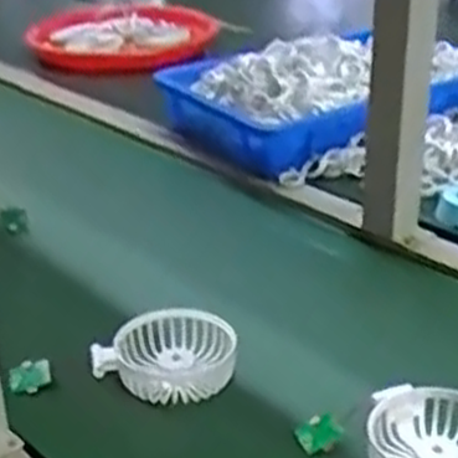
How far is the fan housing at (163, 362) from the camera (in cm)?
69.4
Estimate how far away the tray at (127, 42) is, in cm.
148.0
